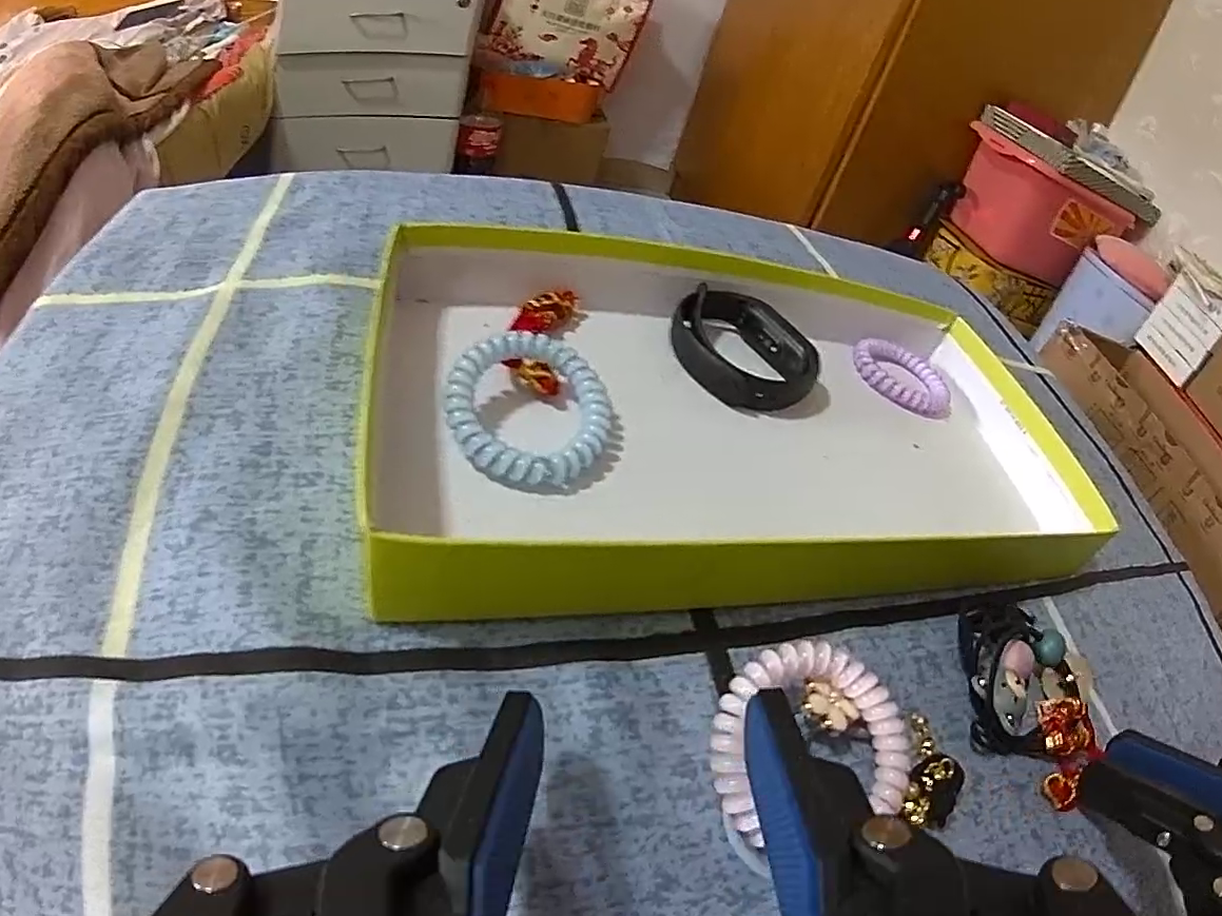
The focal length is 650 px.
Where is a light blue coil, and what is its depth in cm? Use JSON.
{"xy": [500, 461], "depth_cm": 18.0}
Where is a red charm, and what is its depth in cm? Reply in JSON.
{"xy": [541, 313], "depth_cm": 23.1}
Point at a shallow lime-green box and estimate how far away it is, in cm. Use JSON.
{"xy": [839, 494], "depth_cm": 22.3}
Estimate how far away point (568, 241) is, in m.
0.232
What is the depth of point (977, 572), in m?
0.202
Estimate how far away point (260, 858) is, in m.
0.104
